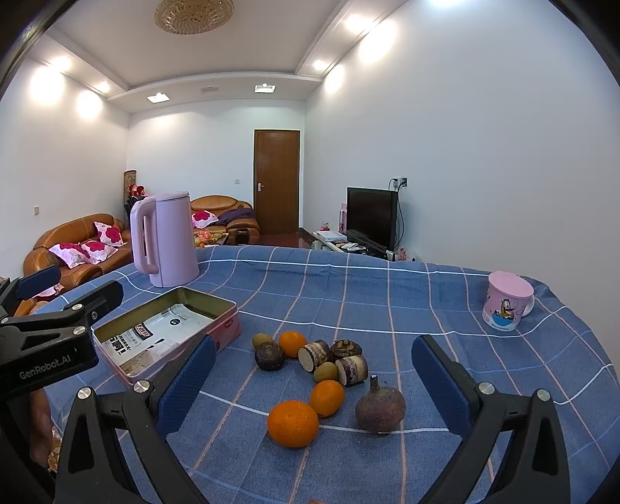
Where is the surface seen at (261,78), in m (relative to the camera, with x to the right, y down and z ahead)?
(-0.799, -2.930, 2.783)

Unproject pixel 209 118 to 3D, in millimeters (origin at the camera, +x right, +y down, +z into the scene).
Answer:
(-1910, -2738, 3479)

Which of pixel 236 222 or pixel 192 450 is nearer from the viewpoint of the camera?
pixel 192 450

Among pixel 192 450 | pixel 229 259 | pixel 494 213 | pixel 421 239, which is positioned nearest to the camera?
pixel 192 450

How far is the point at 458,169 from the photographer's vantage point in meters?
1.107

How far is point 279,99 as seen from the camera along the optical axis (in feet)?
12.213

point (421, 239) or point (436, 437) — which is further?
point (421, 239)

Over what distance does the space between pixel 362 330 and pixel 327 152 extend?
3197 millimetres

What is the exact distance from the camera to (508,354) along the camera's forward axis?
26.0 centimetres

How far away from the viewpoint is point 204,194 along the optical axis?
3867 mm

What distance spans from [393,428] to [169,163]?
186.67 inches

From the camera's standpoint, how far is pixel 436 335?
0.330 meters

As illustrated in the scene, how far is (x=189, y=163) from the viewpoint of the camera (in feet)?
11.855

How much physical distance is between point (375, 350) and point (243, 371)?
0.587 feet

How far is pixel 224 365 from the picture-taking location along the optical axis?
0.892 feet

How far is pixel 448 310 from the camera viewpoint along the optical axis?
0.405 m

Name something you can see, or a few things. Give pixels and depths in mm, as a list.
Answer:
- blue checked tabletop [387,294]: 457 mm
- dark round bulb-like fruit [380,405]: 176 mm
- smaller orange [326,398]: 203 mm

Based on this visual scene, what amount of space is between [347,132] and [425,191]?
1.461m
